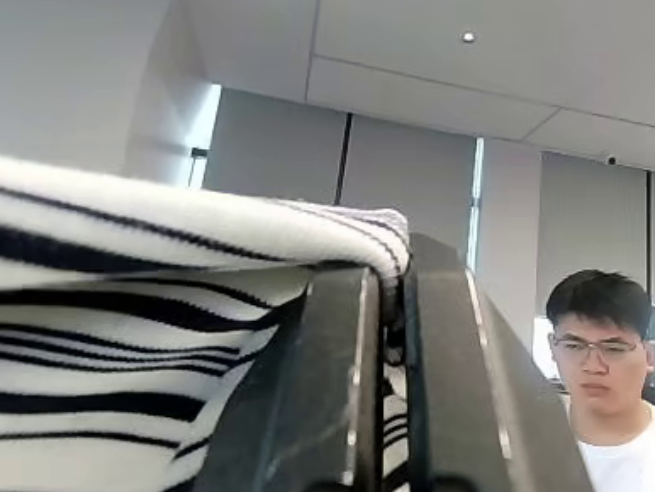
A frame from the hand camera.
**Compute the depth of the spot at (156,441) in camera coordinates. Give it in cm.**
About 9.7 centimeters

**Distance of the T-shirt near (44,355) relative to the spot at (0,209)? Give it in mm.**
About 25 millimeters

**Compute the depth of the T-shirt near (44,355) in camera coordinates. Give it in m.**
About 0.090 meters

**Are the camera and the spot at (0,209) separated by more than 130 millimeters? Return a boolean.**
False

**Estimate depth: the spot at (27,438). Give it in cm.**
About 9.5 centimeters

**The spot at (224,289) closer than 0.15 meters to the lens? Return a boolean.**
True

